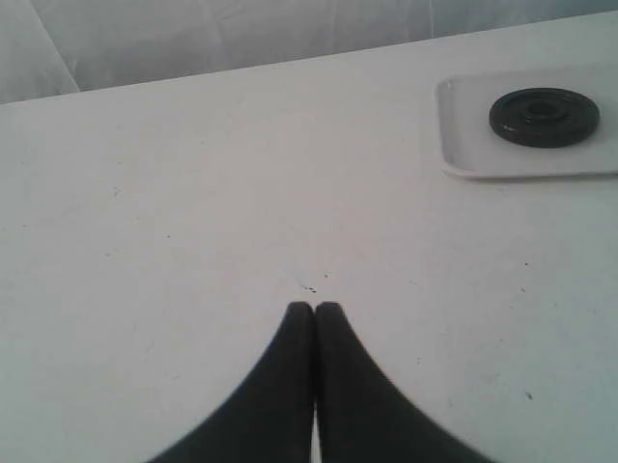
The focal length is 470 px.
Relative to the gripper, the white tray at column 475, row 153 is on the right.
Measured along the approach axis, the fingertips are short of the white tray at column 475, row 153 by 32.2 centimetres.
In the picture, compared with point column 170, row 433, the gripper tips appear higher.
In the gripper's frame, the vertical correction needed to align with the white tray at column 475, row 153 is 3.2 centimetres down.
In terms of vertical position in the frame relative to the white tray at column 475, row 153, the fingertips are further down.
